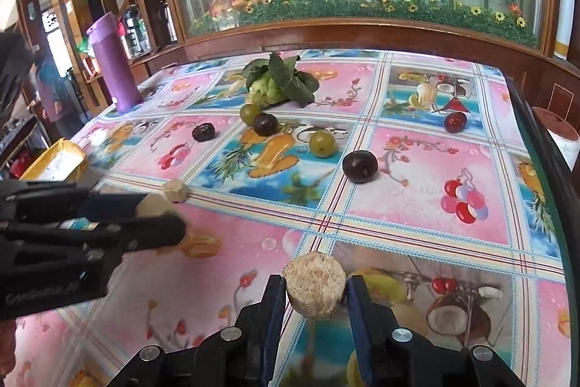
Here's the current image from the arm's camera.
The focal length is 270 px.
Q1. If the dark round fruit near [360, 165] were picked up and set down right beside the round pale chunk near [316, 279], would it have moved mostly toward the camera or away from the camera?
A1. toward the camera

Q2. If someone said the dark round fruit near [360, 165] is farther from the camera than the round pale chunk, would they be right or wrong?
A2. right

